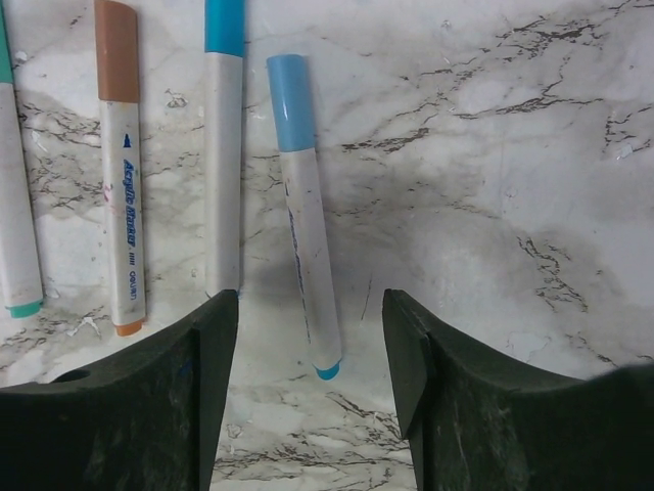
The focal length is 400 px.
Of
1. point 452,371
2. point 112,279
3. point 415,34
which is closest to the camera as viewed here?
point 452,371

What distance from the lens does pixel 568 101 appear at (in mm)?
134

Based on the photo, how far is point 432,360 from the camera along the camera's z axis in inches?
3.43

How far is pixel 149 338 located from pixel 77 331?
0.11 metres

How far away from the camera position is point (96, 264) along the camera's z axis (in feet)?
0.55

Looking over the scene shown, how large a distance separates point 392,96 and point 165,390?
11.3 centimetres

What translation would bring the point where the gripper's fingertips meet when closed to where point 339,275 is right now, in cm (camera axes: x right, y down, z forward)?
(1.1, -0.7, 1.1)

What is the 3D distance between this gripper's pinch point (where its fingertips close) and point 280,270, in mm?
20

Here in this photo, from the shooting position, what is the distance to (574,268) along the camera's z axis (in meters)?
0.15

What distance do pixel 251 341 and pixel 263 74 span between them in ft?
0.35

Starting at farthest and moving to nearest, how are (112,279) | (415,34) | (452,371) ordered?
(112,279), (415,34), (452,371)

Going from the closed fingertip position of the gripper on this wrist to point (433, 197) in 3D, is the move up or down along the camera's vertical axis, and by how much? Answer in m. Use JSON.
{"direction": "up", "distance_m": 0.036}

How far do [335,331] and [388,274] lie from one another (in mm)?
32

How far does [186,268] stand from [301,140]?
0.07 m

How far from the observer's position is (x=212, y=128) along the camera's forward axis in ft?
0.45

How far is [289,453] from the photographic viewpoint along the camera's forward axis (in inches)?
7.58

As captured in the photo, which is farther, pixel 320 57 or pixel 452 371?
pixel 320 57

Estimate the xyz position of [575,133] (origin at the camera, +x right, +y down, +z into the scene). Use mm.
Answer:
(85, -39, 137)

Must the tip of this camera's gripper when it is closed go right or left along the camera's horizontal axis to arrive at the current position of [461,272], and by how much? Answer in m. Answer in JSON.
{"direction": "right", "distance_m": 0.058}

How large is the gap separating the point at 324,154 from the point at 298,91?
0.02 meters

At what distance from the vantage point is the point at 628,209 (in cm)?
14.4

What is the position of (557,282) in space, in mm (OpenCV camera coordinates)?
(89, 14, 155)

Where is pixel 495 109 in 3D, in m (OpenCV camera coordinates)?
(0.057, -0.047, 0.137)

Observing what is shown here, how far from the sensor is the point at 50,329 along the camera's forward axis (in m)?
0.18

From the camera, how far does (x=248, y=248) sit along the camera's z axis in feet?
0.52

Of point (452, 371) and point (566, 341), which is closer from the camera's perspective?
point (452, 371)

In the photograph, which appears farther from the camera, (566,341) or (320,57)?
(566,341)
